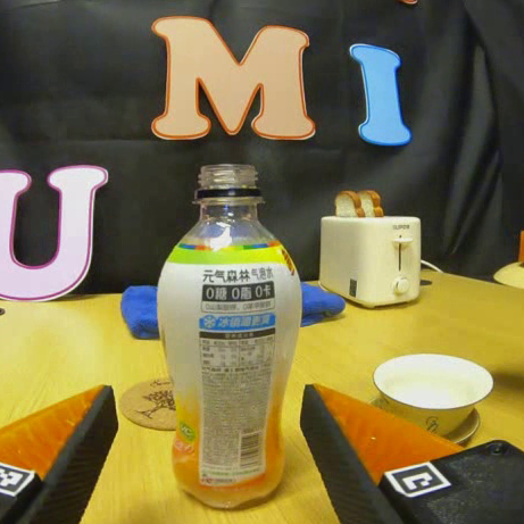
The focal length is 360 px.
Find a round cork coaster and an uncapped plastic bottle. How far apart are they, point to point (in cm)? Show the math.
Round cork coaster: at (150, 404), depth ~ 26.6 cm
Uncapped plastic bottle: at (230, 352), depth ~ 13.2 cm
Difference across the image ~ 12.1 cm
Depth difference = 26.6 - 13.2 = 13.4 cm
Straight-line distance = sqrt(difference across the image**2 + depth difference**2) = sqrt(12.1**2 + 13.4**2) = 18.1 cm
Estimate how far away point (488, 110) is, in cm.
67.7
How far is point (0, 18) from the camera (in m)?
0.567
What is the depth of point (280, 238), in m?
0.762
